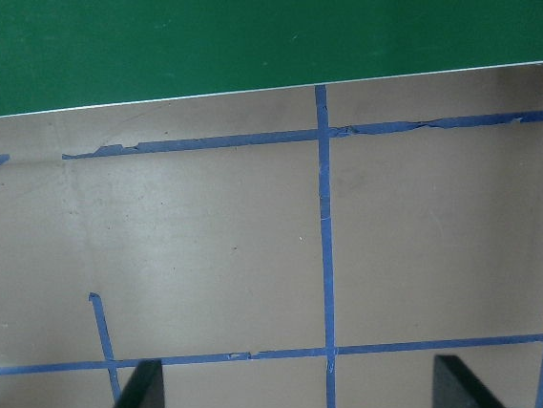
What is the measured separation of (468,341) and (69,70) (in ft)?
1.529

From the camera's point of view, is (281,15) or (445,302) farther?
(445,302)

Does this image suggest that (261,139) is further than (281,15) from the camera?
Yes

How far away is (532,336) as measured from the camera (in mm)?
481

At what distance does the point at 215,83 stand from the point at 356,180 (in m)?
0.171

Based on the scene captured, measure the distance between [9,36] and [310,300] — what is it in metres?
0.355

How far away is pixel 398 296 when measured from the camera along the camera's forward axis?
46.5 centimetres

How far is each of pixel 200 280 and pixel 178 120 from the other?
16.4 cm

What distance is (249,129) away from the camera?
413 mm

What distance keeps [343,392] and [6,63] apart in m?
0.457

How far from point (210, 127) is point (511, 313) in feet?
1.206

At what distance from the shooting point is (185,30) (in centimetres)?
32.2

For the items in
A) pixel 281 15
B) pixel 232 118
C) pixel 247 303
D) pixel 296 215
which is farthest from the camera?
pixel 247 303

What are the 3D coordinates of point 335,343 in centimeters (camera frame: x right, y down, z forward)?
(6.9, 15.1, 48.3)

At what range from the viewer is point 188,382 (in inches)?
19.58

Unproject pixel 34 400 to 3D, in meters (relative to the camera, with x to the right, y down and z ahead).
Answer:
(-0.274, 0.228, 0.505)

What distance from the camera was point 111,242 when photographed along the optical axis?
44.6 cm

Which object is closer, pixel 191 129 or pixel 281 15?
pixel 281 15

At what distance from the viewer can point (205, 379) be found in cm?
49.6

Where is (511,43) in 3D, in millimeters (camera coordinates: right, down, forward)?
(174, -116, 323)

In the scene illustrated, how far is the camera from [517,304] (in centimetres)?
46.9

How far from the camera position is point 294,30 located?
1.058 feet

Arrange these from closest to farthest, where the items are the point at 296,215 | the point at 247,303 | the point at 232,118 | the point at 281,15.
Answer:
the point at 281,15 → the point at 232,118 → the point at 296,215 → the point at 247,303
